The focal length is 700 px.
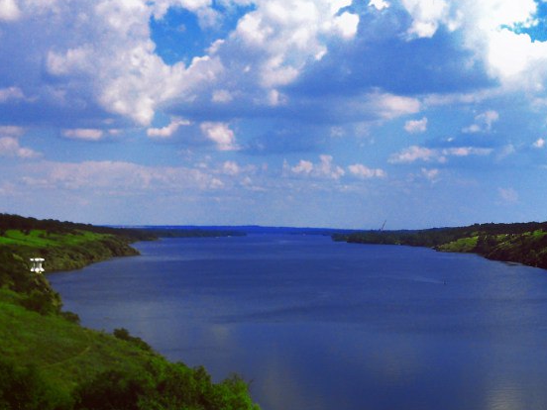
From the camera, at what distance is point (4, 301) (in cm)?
7741

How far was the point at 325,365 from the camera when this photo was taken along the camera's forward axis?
228 feet

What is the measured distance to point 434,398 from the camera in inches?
2170

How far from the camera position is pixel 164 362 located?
55.3m

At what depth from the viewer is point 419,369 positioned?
6602cm

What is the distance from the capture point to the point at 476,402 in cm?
5306

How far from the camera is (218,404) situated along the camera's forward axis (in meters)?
40.5

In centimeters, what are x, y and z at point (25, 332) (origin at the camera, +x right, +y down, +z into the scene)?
(-2035, 1083, 6203)

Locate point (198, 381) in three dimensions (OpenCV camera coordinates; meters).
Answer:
(-4.37, 10.95, 43.69)

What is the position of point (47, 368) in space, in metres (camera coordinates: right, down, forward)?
(-15.65, 11.73, 52.04)

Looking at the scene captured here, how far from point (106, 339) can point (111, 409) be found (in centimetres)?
3312

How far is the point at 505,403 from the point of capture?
52.0 m

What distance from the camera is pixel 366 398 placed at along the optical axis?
184 ft
